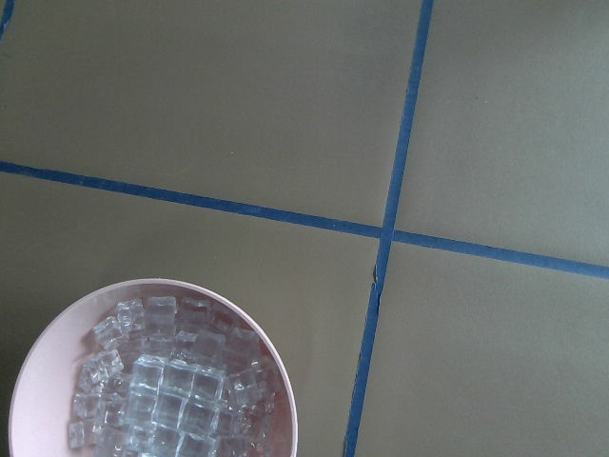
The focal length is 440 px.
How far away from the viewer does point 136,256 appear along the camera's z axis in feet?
1.334

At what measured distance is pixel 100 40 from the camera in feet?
1.392

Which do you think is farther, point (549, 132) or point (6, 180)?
point (6, 180)

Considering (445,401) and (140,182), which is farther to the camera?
(140,182)

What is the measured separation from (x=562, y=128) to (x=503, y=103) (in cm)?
5.6

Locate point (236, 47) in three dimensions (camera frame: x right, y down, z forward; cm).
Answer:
(-6.5, -17.0, 41.5)

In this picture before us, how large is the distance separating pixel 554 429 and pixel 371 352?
166mm

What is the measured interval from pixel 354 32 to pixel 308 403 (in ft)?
1.110

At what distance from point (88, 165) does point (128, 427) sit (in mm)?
237

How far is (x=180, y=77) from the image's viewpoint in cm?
41.6

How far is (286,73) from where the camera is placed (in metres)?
0.410

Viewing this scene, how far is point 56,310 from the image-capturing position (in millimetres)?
408

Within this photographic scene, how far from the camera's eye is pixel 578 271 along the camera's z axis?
0.380 m

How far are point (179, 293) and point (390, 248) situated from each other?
18.4 cm

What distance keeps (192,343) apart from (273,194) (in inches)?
5.75

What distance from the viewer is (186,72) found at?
416 mm

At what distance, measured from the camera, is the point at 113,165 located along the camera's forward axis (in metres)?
0.415

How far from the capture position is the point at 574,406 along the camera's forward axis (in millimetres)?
373

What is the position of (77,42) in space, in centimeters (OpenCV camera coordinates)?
(-22.1, -17.9, 42.6)

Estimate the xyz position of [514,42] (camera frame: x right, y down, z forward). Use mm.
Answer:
(189, -167, 397)
